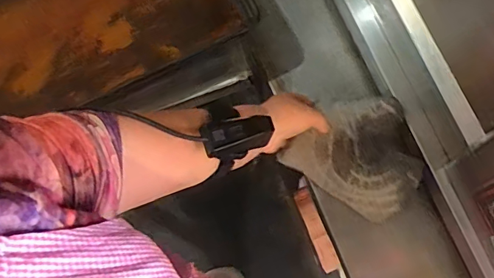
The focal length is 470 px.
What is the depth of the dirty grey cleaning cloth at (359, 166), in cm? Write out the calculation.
Edges: (293, 137), (402, 208)
Real size ≈ 17.4 cm
Size in the image = √((402 - 293)² + (208 - 137)²) = 130 px
Distance = focal length × real size / size in the image = 470 × 17.4 / 130 = 62.9 cm
